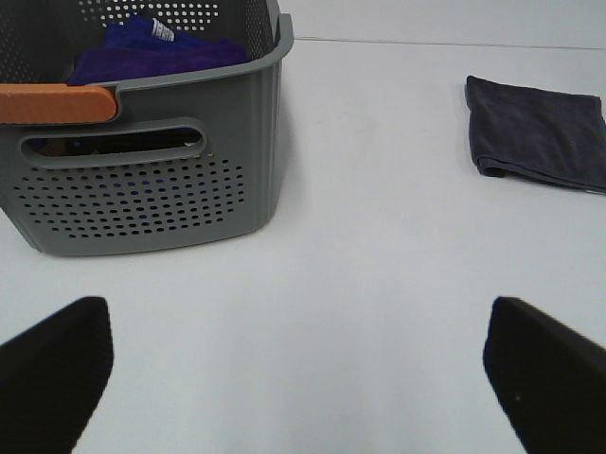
How much distance separates the camera from the point at (x=282, y=301)? Roughly is fine. -> 36 cm
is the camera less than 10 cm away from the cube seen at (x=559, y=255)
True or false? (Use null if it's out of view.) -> null
Identify whichever of the point at (x=481, y=285) and the point at (x=523, y=408) lies farther from the camera. -> The point at (x=481, y=285)
